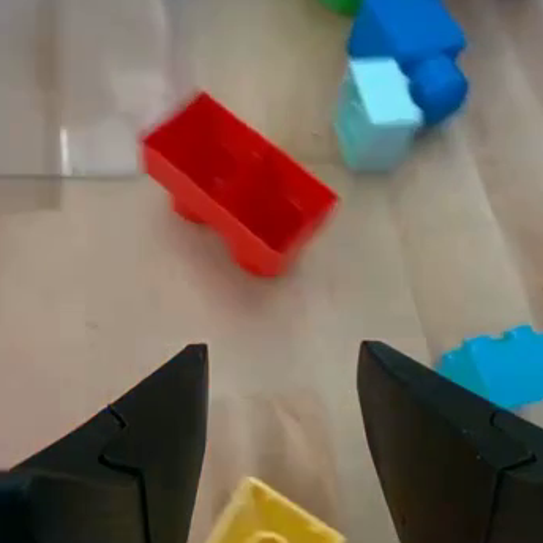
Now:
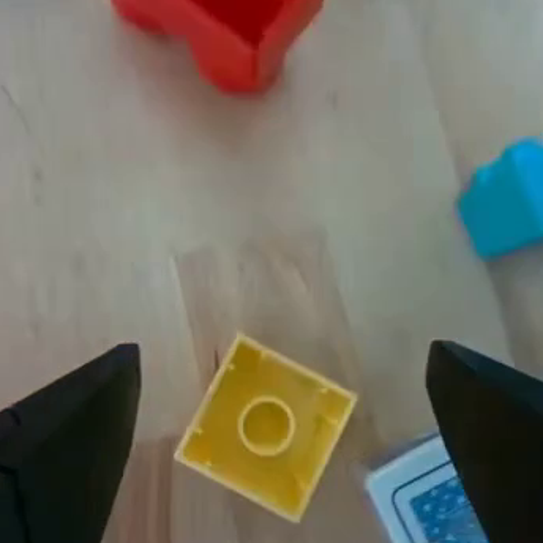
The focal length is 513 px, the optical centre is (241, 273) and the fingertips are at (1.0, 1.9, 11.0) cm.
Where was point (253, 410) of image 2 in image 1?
out of view
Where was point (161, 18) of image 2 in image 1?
[209, 221]
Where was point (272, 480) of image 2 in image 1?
out of view
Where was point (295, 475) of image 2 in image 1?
out of view
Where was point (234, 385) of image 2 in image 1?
[241, 519]
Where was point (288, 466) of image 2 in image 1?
out of view
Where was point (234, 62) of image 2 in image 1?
[262, 260]
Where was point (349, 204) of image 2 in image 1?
[342, 372]
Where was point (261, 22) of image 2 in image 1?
[285, 237]
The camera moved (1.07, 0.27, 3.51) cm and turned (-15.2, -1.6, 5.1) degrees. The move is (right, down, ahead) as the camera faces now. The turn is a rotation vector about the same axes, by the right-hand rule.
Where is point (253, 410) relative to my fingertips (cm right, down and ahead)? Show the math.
Same point in image 1: out of view, so can't triangulate
Depth ≈ 12.0 cm
Right of the camera = (x - centre x) * depth / focal length = (253 - 241) * 12.0 / 513 = 0.3 cm
Down from the camera = (y - centre y) * depth / focal length = (410 - 273) * 12.0 / 513 = 3.2 cm
From the fingertips = (right, down, depth) - fingertips = (0.3, 3.2, 12.0) - (1.0, 1.9, 11.0) = (-0.7, 1.3, 1.0) cm
Between the fingers? maybe
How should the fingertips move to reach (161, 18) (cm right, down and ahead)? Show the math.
Same point in image 1: (209, 221)
Lens distortion: small
Corrected for the turn = (209, 221) rotated by (15.2, 1.6, -5.1) degrees = (211, 79)
Shift in y = 79 - 18 = 61 px
Pixels from centre = 79 - 273 = -194 px
Depth = (focal length * move down - pixels from centre * move ahead) / shift = (513 * 0.27 - (-194) * 3.51) / 61 = (138.51 - (-680.94)) / 61 = 819.45 / 61 = 13.4 cm
Right of the camera = (x - centre x) * depth / focal length = (161 - 241) * 13.4 / 513 = -2.1 cm
Down from the camera = (y - centre y) * depth / focal length = (18 - 273) * 13.4 / 513 = -6.7 cm
From the fingertips = (right, down, depth) - fingertips = (-2.1, -6.7, 13.4) - (1.0, 1.9, 11.0) = (-3.1, -8.6, 2.4) cm
Between the fingers? no
